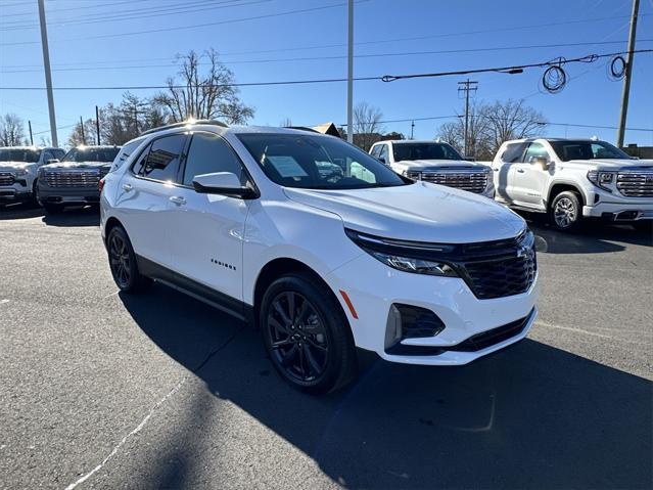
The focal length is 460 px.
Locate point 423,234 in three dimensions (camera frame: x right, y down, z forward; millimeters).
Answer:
(536, -57, 2545)

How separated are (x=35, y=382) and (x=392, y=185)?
300cm

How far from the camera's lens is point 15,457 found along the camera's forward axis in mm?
2407

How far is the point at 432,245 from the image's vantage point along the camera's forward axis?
2.52m

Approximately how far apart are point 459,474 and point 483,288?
3.18ft

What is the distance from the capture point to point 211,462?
2.39 meters

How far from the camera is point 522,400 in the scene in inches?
117

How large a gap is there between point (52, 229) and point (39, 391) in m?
7.66

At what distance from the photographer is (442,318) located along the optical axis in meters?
2.49

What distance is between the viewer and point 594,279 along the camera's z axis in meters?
5.71

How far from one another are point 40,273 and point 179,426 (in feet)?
14.5

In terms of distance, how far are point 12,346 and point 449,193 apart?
3.73 metres

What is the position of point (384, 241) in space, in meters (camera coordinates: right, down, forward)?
(0.32, -0.02, 2.53)

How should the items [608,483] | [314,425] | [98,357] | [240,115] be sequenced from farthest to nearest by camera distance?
[240,115] → [98,357] → [314,425] → [608,483]

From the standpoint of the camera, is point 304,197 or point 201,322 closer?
point 304,197

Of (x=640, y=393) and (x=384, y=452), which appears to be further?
(x=640, y=393)

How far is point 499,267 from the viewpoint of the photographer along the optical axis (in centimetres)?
268

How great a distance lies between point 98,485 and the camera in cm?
222

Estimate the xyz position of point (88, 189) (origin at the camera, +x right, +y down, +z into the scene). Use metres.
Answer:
(-5.85, -1.36, 11.33)

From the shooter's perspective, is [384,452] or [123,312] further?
[123,312]

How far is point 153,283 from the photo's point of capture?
5.47m

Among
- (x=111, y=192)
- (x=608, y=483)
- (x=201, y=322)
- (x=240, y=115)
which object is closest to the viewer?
(x=608, y=483)

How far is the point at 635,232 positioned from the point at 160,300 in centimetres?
895
